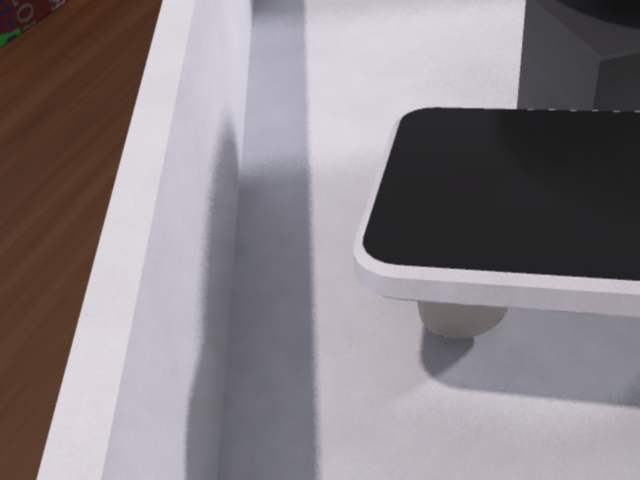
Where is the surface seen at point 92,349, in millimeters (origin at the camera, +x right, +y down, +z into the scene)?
(-33, 16, 123)

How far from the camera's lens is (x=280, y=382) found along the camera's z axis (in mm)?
209

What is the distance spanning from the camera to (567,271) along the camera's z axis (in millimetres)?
156

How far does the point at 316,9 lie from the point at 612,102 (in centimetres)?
16.2

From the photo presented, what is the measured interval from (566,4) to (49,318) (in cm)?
17.8

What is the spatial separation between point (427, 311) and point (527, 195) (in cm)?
4.3

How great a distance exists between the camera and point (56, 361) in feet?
0.73

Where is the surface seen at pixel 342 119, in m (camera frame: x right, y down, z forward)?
(0.008, -0.042, 0.297)

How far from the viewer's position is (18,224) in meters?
0.27

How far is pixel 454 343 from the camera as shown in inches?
8.41

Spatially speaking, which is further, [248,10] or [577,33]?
[248,10]

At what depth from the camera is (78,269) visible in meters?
0.25

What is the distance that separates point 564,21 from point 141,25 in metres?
0.20

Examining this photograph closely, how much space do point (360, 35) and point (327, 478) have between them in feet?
0.68

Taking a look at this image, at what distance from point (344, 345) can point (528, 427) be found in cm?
5.0

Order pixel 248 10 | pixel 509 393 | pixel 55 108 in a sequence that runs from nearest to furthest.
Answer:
1. pixel 509 393
2. pixel 55 108
3. pixel 248 10

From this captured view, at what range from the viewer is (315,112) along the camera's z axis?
0.989 feet

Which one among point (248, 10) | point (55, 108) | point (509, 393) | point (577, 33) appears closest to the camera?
point (509, 393)

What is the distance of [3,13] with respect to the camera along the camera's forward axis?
364 mm

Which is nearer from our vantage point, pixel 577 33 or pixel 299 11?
pixel 577 33

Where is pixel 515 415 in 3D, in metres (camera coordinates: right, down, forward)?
(0.045, 0.041, 0.196)

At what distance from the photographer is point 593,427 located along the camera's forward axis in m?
0.19
